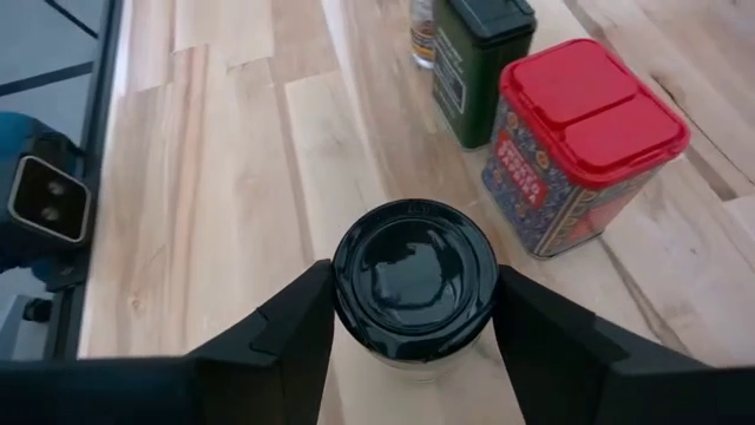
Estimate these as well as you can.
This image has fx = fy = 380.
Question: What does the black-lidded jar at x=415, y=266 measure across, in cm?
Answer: 4.3 centimetres.

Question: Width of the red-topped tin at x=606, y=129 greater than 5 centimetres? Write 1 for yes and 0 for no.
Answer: 1

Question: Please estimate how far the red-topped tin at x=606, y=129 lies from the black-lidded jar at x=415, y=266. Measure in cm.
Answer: 9.5 centimetres.

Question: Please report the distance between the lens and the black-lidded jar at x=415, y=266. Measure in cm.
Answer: 9.9 centimetres.

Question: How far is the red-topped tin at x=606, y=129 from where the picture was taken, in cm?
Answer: 13.9 centimetres.

